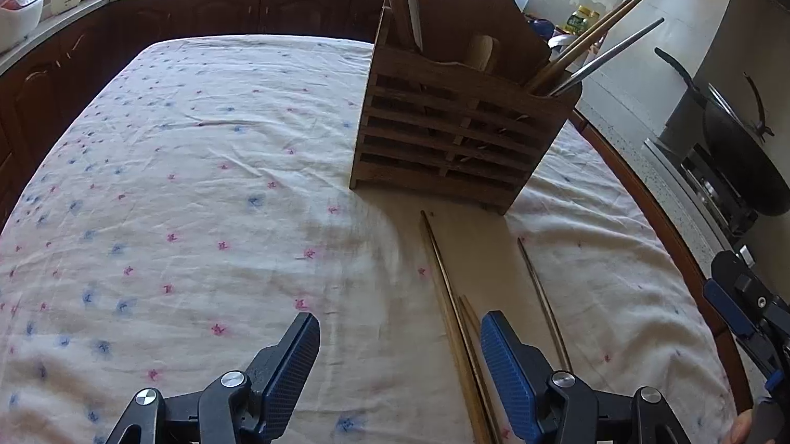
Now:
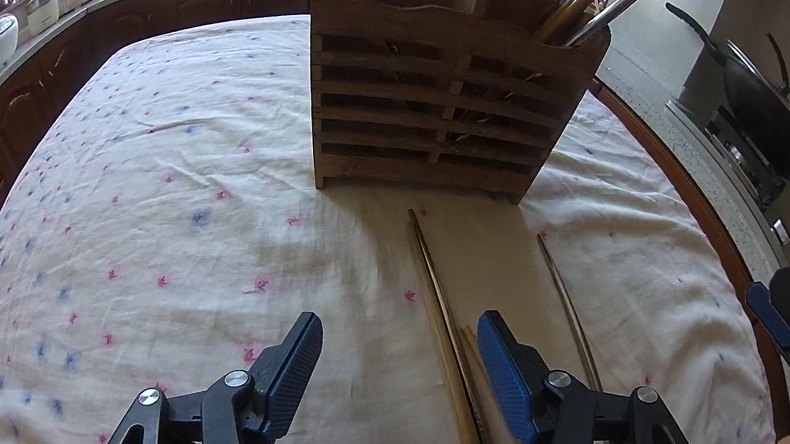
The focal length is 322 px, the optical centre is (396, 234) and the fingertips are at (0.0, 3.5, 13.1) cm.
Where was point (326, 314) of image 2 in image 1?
[360, 279]
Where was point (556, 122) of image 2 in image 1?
[536, 152]
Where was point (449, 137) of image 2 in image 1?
[456, 158]
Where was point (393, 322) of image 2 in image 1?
[410, 288]
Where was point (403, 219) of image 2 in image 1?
[416, 217]
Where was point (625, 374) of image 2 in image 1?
[587, 349]
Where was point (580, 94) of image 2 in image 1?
[556, 132]
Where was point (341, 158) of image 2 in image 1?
[373, 166]
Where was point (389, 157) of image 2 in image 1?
[409, 169]
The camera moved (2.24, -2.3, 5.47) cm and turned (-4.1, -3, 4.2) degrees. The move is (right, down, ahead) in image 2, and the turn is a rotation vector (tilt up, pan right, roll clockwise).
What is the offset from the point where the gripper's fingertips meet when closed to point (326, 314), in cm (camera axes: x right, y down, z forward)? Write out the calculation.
Match in image 1: (360, 279)
Lens distortion: small
Without the rotation = (360, 279) rotated by (4.1, 3, -4.2) degrees = (380, 257)
Shift in y = 257 - 314 = -57 px
Pixels from centre = 257 - 234 = 23 px
Depth = (focal length · move down - pixels from centre · move ahead) / shift = (322 · (-2.3) - 23 · 5.47) / (-57) = (-740.6 - 125.81) / (-57) = -866.41 / (-57) = 15.2 cm
Right of the camera ≈ -3.4 cm
Down from the camera ≈ 3.9 cm
Offset = (right, down, depth) - fingertips = (-3.4, 3.9, 15.2) - (0.0, 3.5, 13.1) = (-3.4, 0.4, 2.1) cm
Between the fingers? no
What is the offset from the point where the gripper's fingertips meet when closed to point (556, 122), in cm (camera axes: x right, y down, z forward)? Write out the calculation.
Match in image 1: (536, 152)
Lens distortion: too large to triangulate
Estimated depth ≈ 16.1 cm
Right of the camera ≈ 9.2 cm
Down from the camera ≈ -6.5 cm
Offset = (right, down, depth) - fingertips = (9.2, -6.5, 16.1) - (0.0, 3.5, 13.1) = (9.2, -10.0, 3.0) cm
Between the fingers? no
